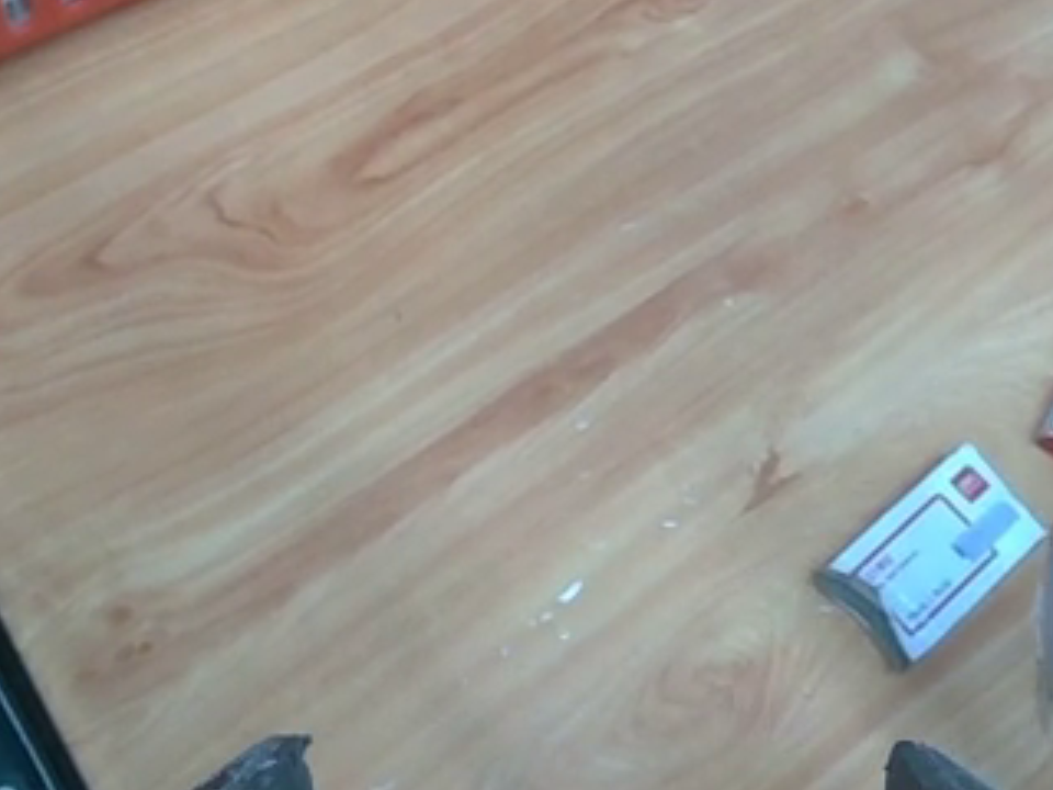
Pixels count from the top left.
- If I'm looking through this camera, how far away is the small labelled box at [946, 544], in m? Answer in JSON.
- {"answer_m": 0.436}
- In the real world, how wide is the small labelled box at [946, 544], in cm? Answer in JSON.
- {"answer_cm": 3.8}
